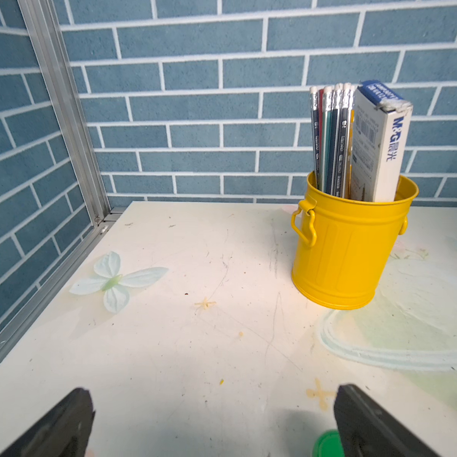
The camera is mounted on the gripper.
<question>How much more must the gripper move forward for its fingers to be level with the yellow cup? Write numbers in words.</question>
<answer>fourteen centimetres</answer>
<question>In which direction and by how much should the end effector translate sideways to align with the yellow cup? Write numbers in words.</question>
<answer>right by twelve centimetres</answer>
